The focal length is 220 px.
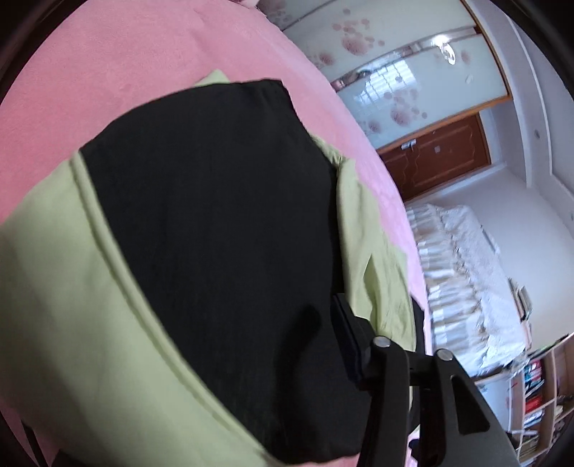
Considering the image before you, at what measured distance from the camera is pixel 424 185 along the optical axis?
2584 millimetres

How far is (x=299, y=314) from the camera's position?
11.2 cm

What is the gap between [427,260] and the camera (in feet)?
4.504

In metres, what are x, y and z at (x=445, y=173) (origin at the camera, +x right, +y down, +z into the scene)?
(2.179, -0.956, 2.354)

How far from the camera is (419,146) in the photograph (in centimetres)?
223.5

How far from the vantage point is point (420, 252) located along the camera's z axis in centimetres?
143.9

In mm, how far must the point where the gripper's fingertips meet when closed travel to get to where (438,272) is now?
1564

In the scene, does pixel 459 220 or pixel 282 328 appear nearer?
pixel 282 328

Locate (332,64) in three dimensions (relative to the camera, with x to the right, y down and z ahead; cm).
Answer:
(40.5, -154.7, 143.2)

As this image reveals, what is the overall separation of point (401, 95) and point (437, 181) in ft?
5.100

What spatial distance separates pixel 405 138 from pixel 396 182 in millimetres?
1012

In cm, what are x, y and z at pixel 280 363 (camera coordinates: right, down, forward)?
(-0.3, 5.6, 9.2)

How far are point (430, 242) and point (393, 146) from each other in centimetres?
101.5

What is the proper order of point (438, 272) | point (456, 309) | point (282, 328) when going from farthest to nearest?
point (438, 272) → point (456, 309) → point (282, 328)

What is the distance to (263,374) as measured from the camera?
8.3 cm

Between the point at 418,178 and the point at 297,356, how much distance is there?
3178 millimetres

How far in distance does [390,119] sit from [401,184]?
48.35 inches

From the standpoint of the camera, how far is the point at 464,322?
964 mm

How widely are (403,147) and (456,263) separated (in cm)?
172.4

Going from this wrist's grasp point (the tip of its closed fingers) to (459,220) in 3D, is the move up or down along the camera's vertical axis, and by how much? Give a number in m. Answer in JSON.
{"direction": "up", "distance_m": 0.240}

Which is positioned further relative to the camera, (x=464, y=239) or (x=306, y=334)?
(x=464, y=239)

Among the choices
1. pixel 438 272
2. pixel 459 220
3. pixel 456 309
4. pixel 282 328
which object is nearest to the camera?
pixel 282 328

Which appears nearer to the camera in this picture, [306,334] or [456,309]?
[306,334]

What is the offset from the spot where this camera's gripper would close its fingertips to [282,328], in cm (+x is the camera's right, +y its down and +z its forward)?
(-0.1, 0.6, -2.9)

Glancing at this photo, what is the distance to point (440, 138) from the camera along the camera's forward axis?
6.744ft

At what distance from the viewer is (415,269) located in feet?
2.176

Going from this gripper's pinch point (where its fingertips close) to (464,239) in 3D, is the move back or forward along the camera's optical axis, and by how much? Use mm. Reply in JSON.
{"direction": "forward", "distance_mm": 1282}
